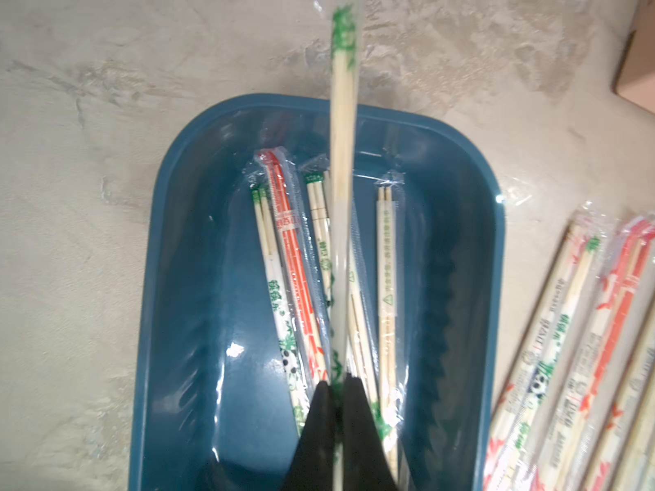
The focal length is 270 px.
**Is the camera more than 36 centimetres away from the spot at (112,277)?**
No

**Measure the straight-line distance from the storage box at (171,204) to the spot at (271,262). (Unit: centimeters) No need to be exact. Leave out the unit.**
7

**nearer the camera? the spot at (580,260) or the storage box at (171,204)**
storage box at (171,204)

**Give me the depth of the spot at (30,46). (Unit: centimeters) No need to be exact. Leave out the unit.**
18

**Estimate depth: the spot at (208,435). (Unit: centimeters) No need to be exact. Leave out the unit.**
19

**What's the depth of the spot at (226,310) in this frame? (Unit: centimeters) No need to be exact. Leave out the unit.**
19

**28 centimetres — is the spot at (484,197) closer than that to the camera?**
Yes

